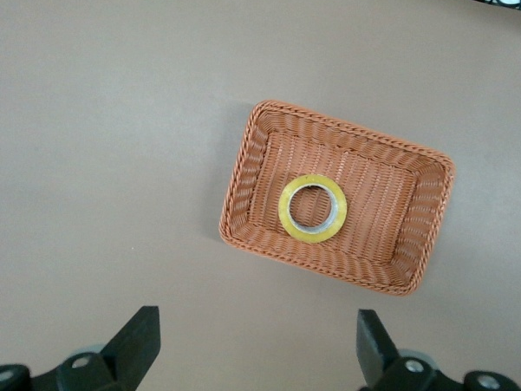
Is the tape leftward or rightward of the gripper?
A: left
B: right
B
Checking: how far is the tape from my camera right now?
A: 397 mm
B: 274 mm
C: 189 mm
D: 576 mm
D
